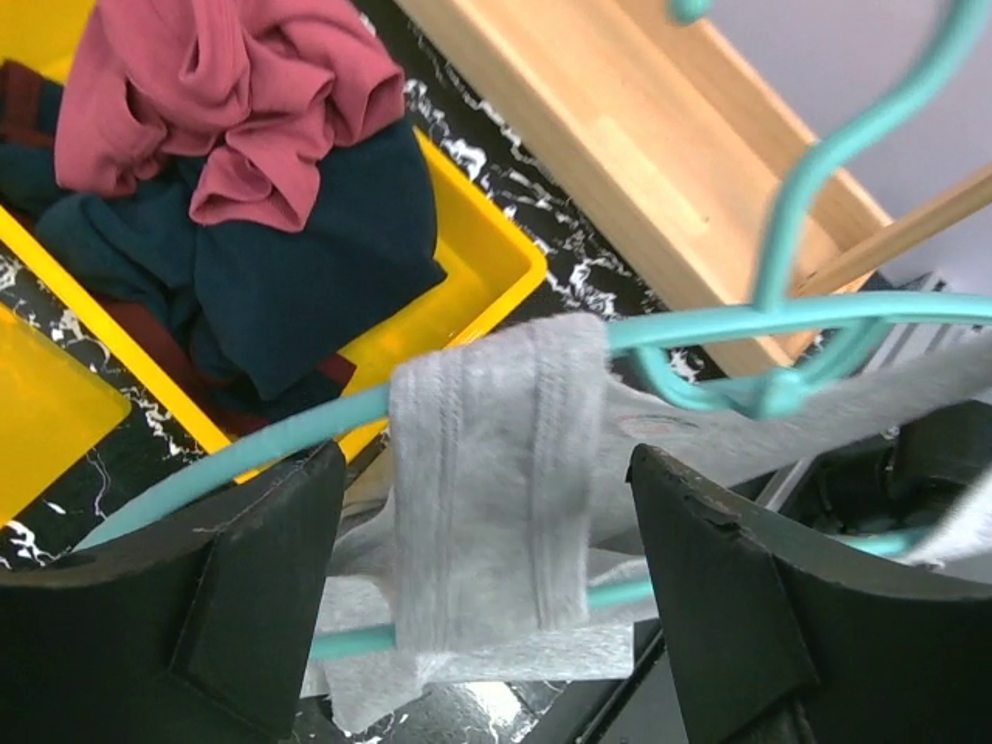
From the camera's view, compared with the wooden rod at (966,197), is the grey cloth at (490,445) right or left?
left
in the image, relative to the wooden rod at (966,197), is the yellow bin at (493,264) left or right?
left
Thinking about the yellow bin at (493,264), would the grey cloth at (490,445) need to go farther away from the camera or closer to the camera to end up in the same spot?
farther
Up or down in the image: which way must the grey cloth at (490,445) move to reach the wooden rod at (966,197)?
up
For reaching the yellow bin at (493,264), does the grey cloth at (490,445) go up or down in the picture?
up
To get the wooden rod at (966,197) over to the grey cloth at (490,445), would it have to move closer to the camera or farther from the camera?
closer
